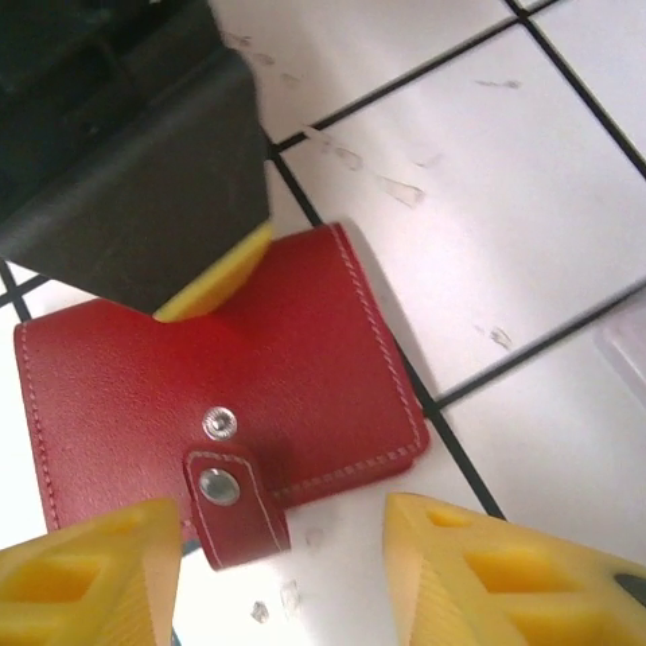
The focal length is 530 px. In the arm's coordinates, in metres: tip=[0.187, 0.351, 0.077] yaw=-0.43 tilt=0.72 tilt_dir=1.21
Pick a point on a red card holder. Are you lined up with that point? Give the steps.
Red card holder: pixel (310, 364)
Where the gripper would land if it went straight down: (290, 505)
Error right in the image ≈ 0.006 m
Error up in the image ≈ 0.038 m
Image right, in the arm's axes = (cos(yaw), sin(yaw)) = (cos(-0.43), sin(-0.43)) = (0.909, -0.417)
Image up, in the arm's axes = (-sin(yaw), cos(yaw)) = (0.417, 0.909)
Move = error right × image right + error up × image up = 0.006 × (0.909, -0.417) + 0.038 × (0.417, 0.909) = (0.021, 0.032) m
Target = tip + move = (0.187, 0.351) + (0.021, 0.032) = (0.208, 0.383) m
Length of the move = √(0.021² + 0.032²) = 0.038 m
Lined up (within 0.02 m)? 0.038 ≥ 0.02, so no
